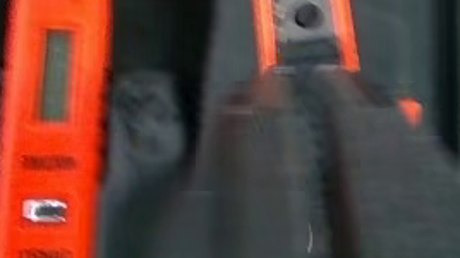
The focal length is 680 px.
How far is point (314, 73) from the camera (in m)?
0.104
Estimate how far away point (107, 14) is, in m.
0.123
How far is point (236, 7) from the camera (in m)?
0.119
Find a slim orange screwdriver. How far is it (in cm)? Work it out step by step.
Pixel: (62, 2)
Edge pixels: (7, 35), (110, 41)
Size in pixels = √((110 − 7)² + (41 − 35)²) = 103 px
Physical size ≈ 1.8 cm
Depth = focal length × physical size / size in pixels = 680 × 1.8 / 103 = 11.9 cm
